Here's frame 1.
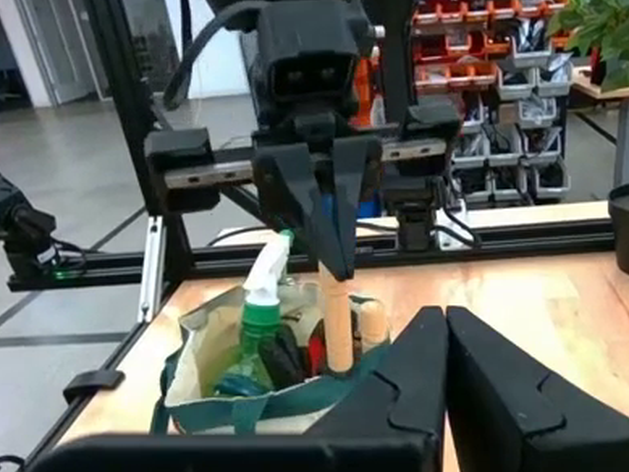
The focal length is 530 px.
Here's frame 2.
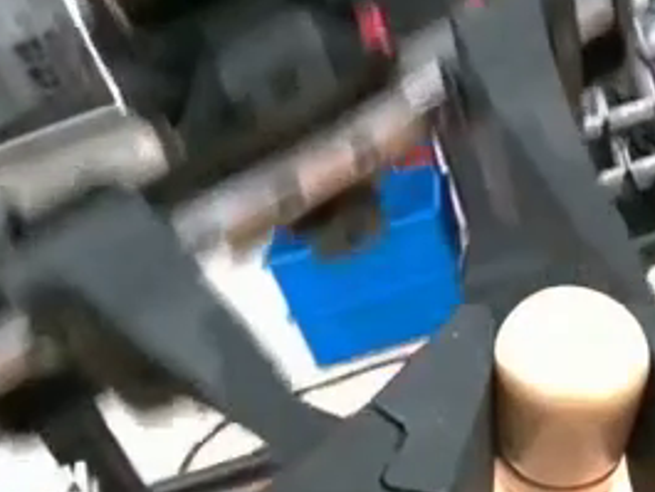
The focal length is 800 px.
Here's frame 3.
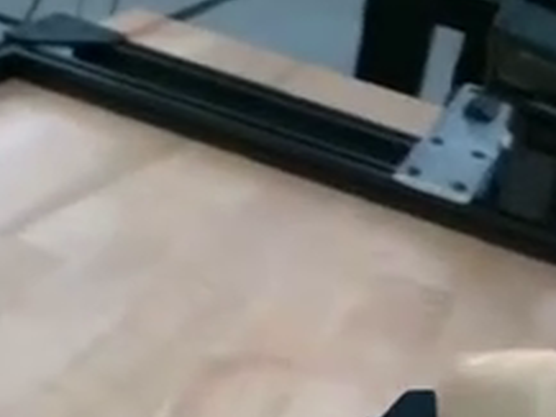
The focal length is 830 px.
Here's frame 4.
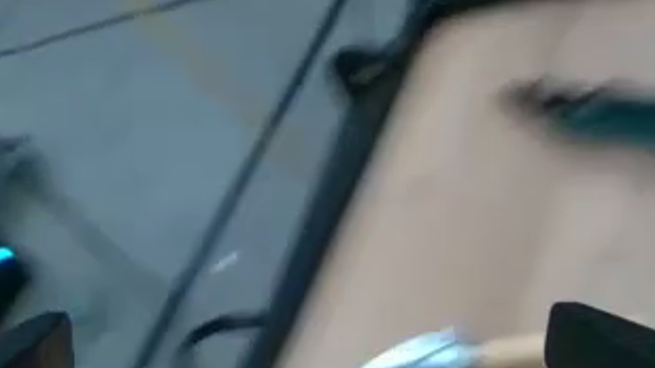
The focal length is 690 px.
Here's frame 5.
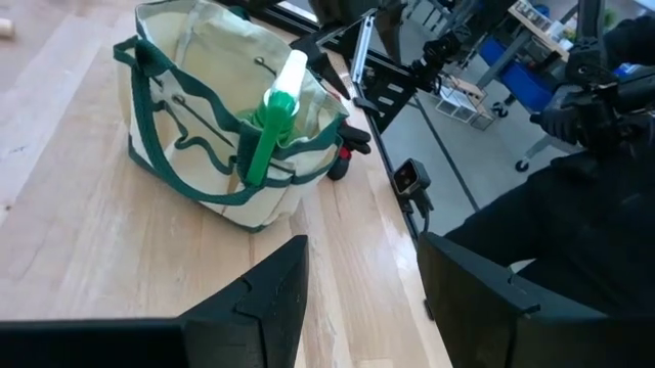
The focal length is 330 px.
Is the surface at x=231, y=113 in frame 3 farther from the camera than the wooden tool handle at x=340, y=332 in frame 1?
yes
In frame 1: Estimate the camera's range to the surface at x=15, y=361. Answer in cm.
241.6 cm
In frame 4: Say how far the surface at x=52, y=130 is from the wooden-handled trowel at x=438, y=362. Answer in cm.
325.7 cm
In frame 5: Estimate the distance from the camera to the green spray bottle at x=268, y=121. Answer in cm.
19.7 cm
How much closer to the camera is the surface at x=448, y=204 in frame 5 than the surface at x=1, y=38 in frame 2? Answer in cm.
309.1 cm
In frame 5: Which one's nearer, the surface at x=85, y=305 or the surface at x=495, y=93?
the surface at x=85, y=305
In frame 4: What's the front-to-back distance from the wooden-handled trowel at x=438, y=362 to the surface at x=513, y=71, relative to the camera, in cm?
15.3 cm
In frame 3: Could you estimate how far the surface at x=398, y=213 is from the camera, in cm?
52.7 cm
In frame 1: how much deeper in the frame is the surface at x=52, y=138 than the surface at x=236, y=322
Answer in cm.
525.8 cm
